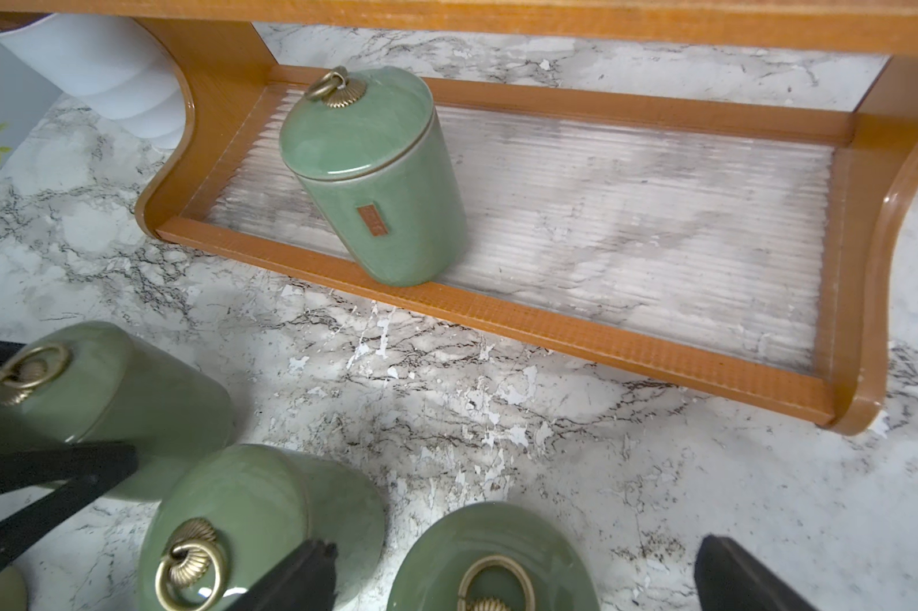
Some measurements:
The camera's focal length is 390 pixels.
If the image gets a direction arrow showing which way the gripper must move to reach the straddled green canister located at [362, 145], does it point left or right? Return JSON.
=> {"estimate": "left"}
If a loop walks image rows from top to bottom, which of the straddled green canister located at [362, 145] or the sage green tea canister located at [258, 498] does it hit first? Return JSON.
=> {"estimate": "the straddled green canister"}
